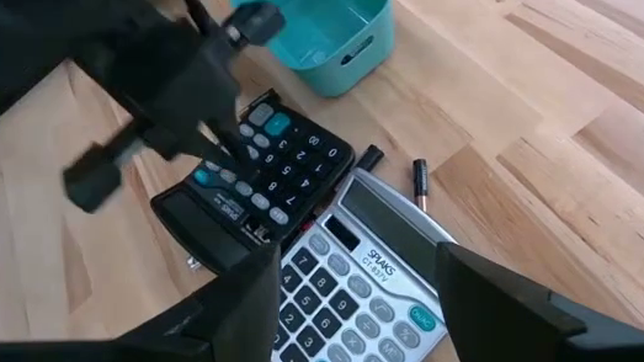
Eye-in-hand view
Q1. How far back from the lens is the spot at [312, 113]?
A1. 0.364 meters

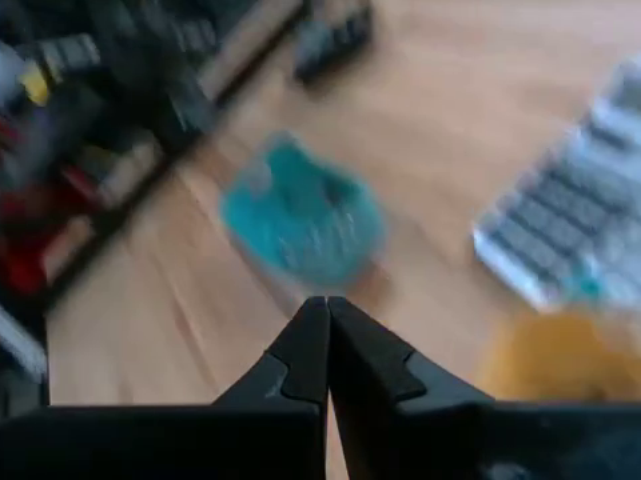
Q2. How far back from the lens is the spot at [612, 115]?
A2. 0.272 meters

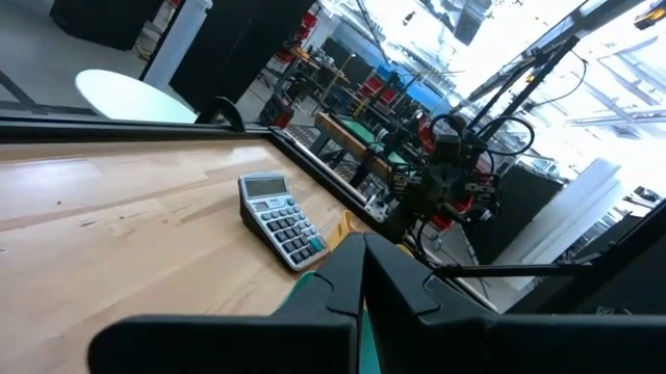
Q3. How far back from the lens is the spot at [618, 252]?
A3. 0.672 meters

